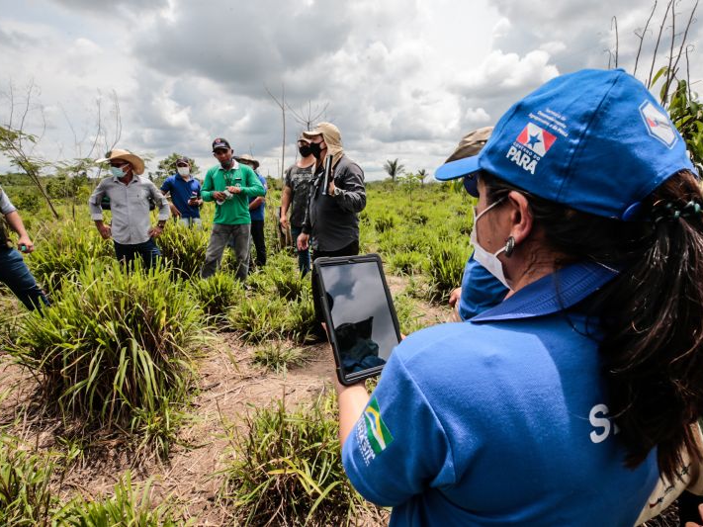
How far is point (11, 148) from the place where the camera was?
5750 mm

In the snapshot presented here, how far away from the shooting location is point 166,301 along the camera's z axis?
9.75 feet

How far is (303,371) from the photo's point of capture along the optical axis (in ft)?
10.9

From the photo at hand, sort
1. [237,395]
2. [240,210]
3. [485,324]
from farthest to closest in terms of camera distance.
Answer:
[240,210], [237,395], [485,324]

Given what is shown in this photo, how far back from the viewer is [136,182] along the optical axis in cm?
457

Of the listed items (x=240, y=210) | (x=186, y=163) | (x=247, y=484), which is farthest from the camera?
(x=186, y=163)

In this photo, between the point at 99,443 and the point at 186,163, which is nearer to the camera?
the point at 99,443

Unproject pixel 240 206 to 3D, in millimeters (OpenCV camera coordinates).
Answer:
(-1470, -764, 4982)

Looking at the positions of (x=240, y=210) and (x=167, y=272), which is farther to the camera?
(x=240, y=210)

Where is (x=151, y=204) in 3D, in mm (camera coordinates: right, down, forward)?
(-2553, -760, 4834)

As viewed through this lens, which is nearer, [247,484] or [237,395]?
[247,484]

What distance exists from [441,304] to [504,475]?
4175 millimetres

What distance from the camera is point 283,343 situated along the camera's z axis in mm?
3698

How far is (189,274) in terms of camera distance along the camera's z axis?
5077mm

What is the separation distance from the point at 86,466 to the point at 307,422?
1398 millimetres

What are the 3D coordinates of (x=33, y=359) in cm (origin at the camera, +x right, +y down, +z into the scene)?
(-217, 66, 260)

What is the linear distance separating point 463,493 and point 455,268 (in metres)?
4.30

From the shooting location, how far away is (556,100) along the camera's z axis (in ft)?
2.21

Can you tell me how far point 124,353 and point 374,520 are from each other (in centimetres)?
189

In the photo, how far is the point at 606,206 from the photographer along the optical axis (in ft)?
2.03

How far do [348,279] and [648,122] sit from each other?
1087mm

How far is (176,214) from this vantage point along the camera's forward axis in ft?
22.0

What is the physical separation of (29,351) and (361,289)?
8.37ft
